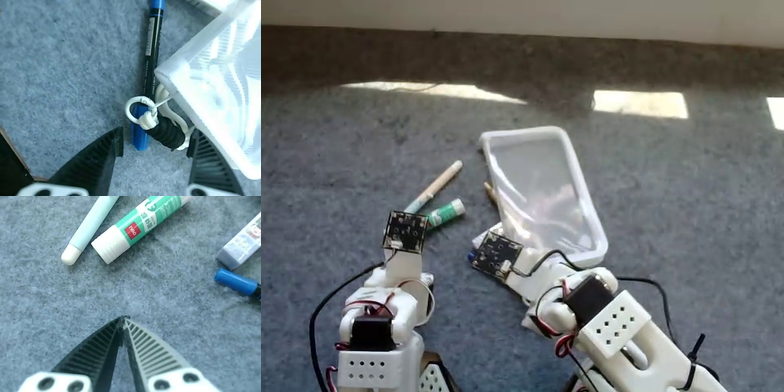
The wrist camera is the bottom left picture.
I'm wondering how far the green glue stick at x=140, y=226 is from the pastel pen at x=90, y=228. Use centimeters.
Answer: 4.1 cm.
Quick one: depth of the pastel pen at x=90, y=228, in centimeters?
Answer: 14.1 cm.
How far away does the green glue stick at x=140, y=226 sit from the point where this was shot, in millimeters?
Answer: 125 mm.
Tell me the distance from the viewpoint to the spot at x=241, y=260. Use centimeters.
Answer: 11.8 cm.
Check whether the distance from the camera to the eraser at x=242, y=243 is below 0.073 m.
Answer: No.
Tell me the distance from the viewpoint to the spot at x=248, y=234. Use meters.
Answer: 0.119 m.
